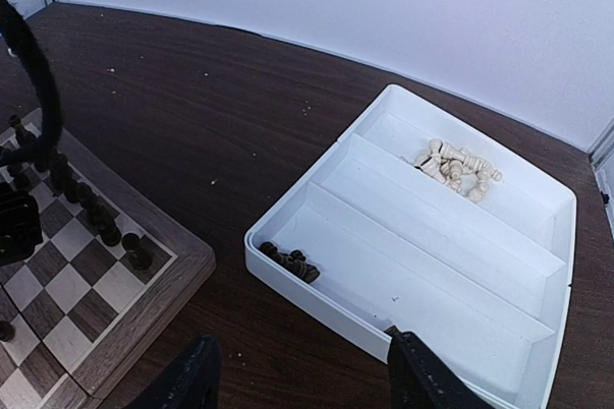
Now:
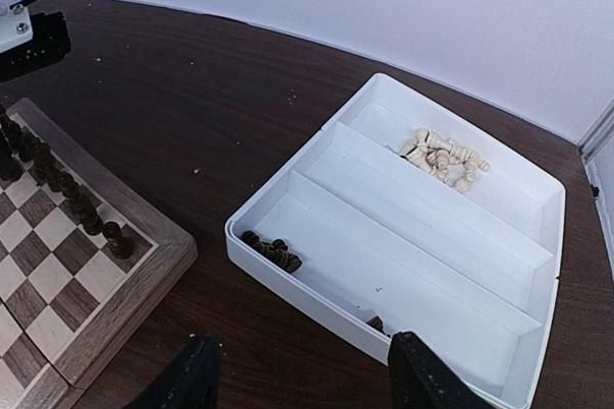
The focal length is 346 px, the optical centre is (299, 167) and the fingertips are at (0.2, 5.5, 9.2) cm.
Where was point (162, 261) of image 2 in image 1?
[181, 273]
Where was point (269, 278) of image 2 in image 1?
[287, 288]
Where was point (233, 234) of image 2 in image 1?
[253, 245]
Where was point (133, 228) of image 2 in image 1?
[152, 239]
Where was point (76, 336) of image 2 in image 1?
[95, 346]
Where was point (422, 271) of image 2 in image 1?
[437, 280]
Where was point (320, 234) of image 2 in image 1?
[337, 245]
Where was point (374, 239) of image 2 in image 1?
[390, 249]
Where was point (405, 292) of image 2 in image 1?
[421, 301]
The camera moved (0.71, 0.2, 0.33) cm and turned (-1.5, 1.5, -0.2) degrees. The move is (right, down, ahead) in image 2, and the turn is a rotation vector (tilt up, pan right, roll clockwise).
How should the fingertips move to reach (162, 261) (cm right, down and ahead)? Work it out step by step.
Match in image 1: (181, 273)
Lens distortion: too large to triangulate
Depth by eye ≈ 22.9 cm
Right of the camera ≈ -9.8 cm
Down from the camera ≈ 6.8 cm
From the fingertips = (right, down, depth) − fingertips = (-9.8, 6.8, 22.9) − (0.2, 5.5, 9.2) = (-10.0, 1.3, 13.7) cm
Between the fingers? no
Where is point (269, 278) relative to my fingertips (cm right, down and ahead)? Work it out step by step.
Match in image 1: (287, 288)
Lens distortion: small
Corrected for the turn = (287, 288) rotated by (1.5, -1.5, 0.2) degrees = (278, 278)
Shift in x = 278 − 269 = 9 px, too small to triangulate
Depth by eye ≈ 23.8 cm
Right of the camera ≈ -2.1 cm
Down from the camera ≈ 7.9 cm
From the fingertips = (right, down, depth) − fingertips = (-2.1, 7.9, 23.8) − (0.2, 5.5, 9.2) = (-2.3, 2.4, 14.6) cm
Between the fingers? no
